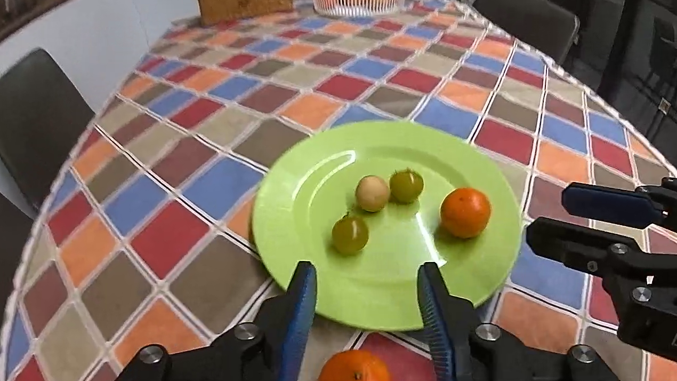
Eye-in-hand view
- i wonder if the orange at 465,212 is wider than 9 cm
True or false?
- false
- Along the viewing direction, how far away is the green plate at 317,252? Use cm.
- 24.2 cm
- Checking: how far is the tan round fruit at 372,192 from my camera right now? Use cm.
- 26.2 cm
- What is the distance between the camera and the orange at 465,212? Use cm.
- 23.6 cm
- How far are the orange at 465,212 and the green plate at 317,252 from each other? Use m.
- 0.114 m
